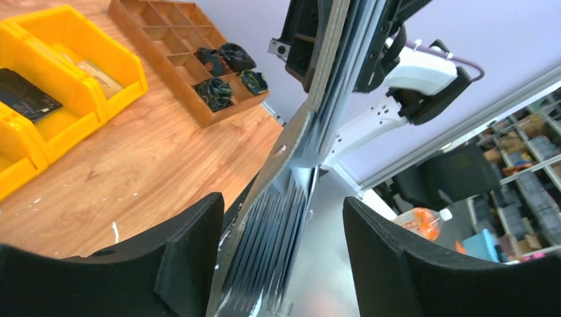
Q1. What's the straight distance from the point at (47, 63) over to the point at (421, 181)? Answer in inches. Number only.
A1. 103.9

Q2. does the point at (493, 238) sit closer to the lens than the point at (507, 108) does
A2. no

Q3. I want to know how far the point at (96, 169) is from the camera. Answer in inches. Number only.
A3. 17.9

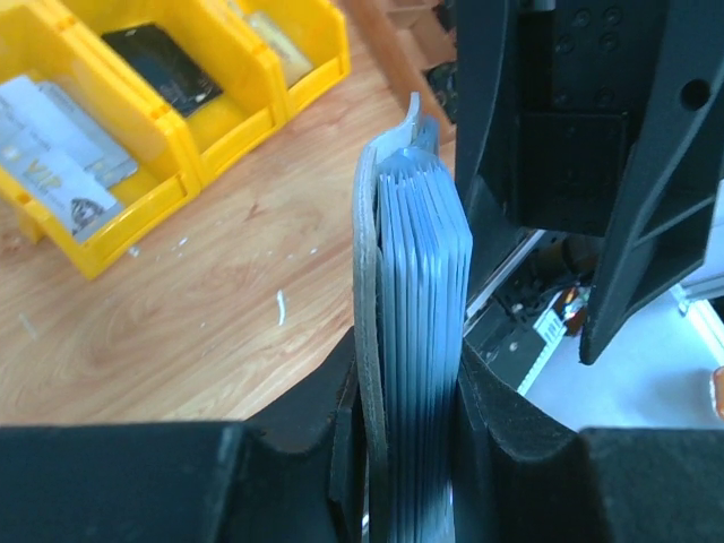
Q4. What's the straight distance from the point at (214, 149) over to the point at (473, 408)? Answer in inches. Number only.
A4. 16.5

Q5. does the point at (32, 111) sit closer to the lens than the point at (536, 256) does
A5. yes

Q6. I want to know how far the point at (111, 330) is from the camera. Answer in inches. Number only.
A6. 16.3

